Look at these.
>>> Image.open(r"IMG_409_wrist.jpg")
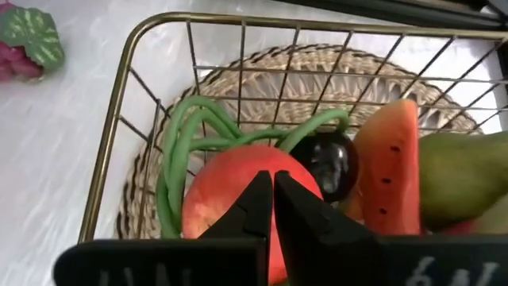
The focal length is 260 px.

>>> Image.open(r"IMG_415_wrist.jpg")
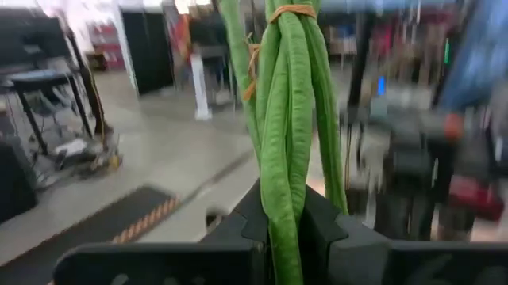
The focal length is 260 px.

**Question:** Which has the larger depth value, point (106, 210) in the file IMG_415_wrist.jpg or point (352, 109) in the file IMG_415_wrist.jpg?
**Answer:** Point (106, 210) in the file IMG_415_wrist.jpg is further.

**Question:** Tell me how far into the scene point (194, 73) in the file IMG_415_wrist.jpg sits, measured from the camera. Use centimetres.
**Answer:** 382.9 centimetres, roughly.

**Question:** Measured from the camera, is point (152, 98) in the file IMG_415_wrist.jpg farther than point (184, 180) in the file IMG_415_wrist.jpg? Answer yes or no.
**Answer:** yes

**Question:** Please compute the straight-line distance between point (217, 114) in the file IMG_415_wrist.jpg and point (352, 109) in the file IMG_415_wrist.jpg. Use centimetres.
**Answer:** The distance is about 326.0 centimetres.

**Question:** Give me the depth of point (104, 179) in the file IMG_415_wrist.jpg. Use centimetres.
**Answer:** Approximately 245.9 centimetres.

